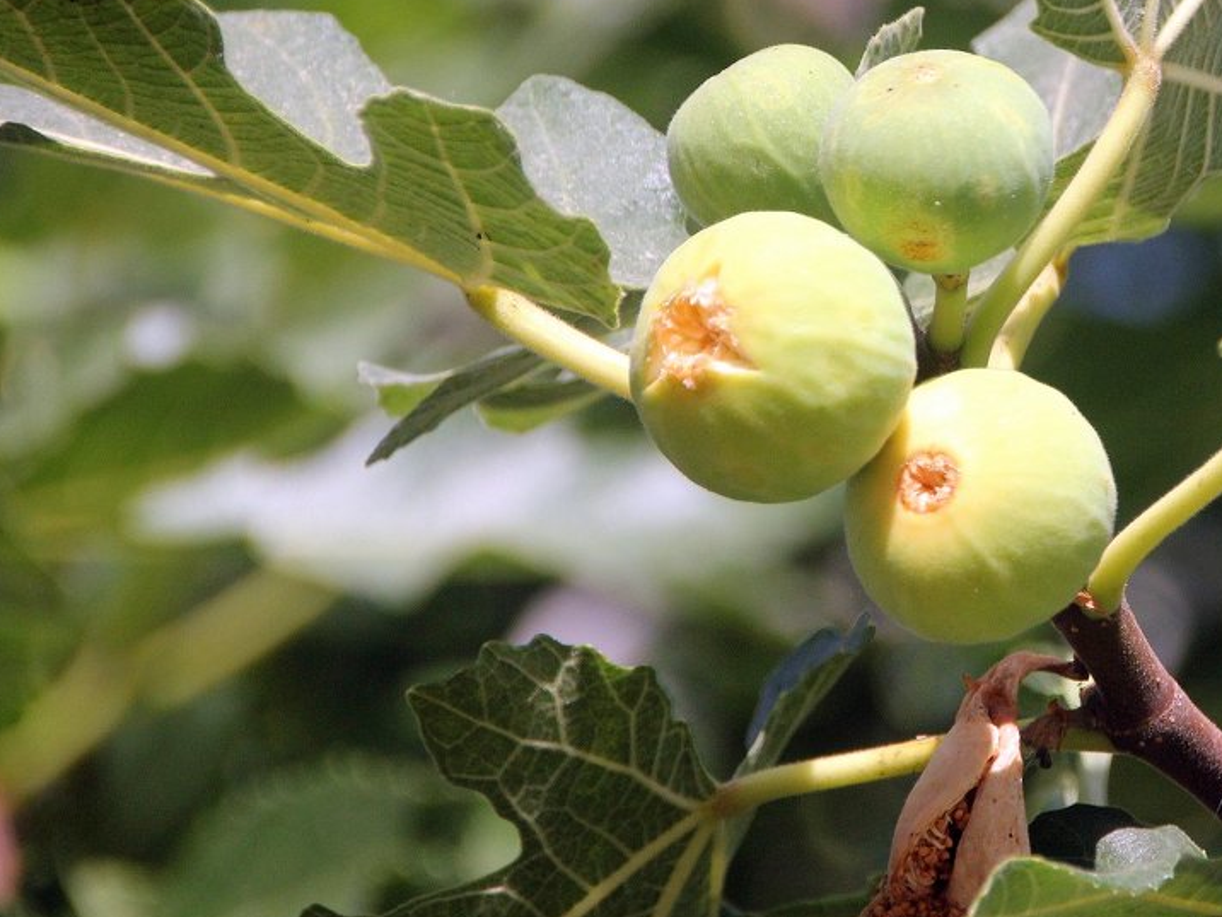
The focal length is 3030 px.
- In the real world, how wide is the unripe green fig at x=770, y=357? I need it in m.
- Approximately 0.040 m.
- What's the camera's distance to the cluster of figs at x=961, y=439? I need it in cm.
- Approximately 42.4 cm.
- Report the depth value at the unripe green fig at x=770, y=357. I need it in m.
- Approximately 0.414 m.
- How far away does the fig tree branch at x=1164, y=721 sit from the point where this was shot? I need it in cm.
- Approximately 46.6 cm.
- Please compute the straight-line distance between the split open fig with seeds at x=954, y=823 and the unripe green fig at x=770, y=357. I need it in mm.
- Approximately 88 mm.
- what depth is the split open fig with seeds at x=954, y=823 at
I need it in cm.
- Approximately 46.0 cm.
